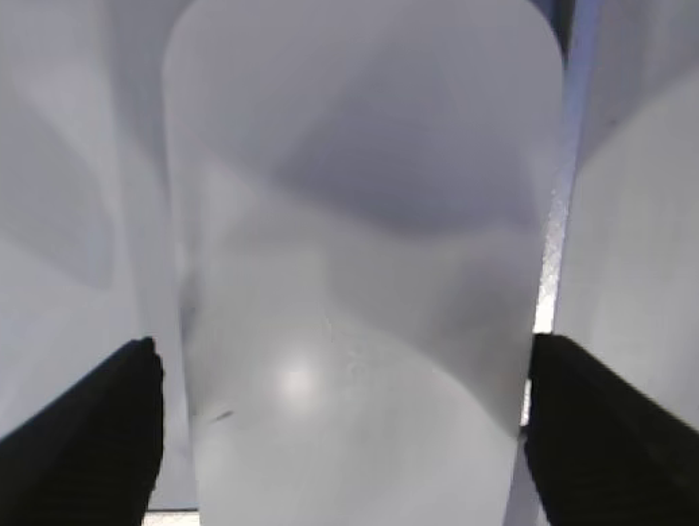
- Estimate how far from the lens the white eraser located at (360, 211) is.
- About 0.107 m
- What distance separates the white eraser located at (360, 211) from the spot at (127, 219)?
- About 0.067 m
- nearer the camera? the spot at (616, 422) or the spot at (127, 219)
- The spot at (616, 422)
